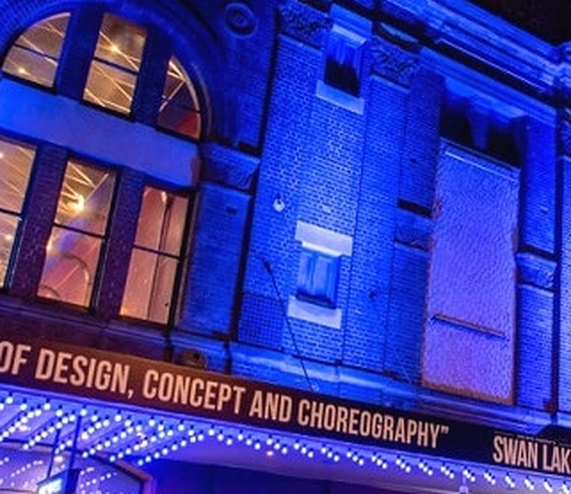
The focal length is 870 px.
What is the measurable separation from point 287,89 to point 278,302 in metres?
4.25

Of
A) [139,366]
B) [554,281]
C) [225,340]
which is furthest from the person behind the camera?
[554,281]

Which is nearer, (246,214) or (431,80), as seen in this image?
(246,214)

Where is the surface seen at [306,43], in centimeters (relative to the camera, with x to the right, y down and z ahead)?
(48, -394, 1773)

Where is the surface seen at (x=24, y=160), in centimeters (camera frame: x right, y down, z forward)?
(-411, -132, 1519)

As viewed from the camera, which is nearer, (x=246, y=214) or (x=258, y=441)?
(x=258, y=441)

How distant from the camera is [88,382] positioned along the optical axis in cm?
1088

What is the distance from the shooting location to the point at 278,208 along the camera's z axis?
16.2 m

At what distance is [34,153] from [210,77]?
344 centimetres

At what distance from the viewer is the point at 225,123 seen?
644 inches

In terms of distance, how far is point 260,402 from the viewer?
11854 mm

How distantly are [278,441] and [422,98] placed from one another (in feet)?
29.8

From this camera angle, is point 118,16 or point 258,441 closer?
point 258,441

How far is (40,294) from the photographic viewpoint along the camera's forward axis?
1465cm

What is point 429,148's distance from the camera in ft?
59.6

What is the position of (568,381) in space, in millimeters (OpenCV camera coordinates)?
(6013, 2839, 17781)

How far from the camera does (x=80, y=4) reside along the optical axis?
16.3 meters

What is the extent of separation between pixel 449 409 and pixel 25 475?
7477 mm

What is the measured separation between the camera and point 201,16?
17.0 metres

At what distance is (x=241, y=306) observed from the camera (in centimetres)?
1533

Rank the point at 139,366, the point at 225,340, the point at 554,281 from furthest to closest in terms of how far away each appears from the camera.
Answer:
the point at 554,281 > the point at 225,340 > the point at 139,366

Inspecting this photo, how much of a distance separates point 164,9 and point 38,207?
14.5 feet

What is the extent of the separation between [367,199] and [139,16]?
5141 mm
